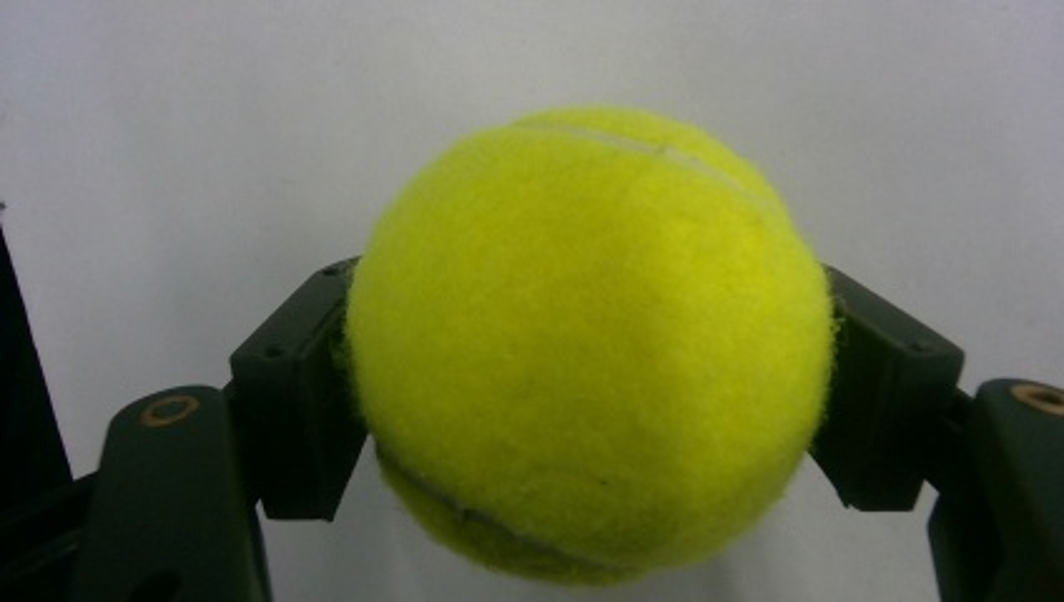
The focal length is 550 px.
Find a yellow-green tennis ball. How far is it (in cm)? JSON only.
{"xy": [588, 314], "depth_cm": 6.1}
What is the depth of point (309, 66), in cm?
12.5
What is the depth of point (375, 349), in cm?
7.0
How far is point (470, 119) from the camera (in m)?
0.123
